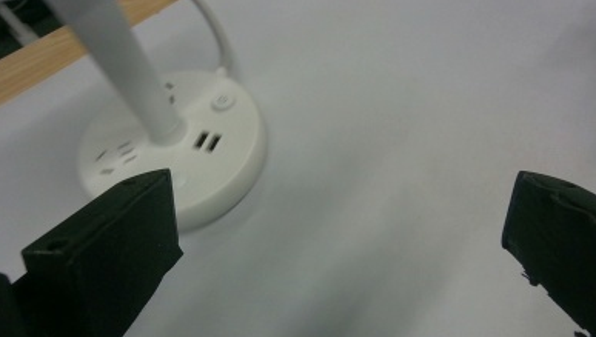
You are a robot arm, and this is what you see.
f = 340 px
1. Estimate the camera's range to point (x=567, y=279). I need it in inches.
Roughly 2.7 inches.
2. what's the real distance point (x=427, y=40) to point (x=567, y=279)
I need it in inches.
Roughly 10.4 inches.
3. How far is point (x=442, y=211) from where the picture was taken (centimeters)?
Roughly 20.4 centimeters.
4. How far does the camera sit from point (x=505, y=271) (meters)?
Roughly 0.182 meters.
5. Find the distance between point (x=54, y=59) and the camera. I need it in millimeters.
Roughly 341 millimeters.
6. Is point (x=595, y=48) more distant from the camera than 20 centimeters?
Yes.
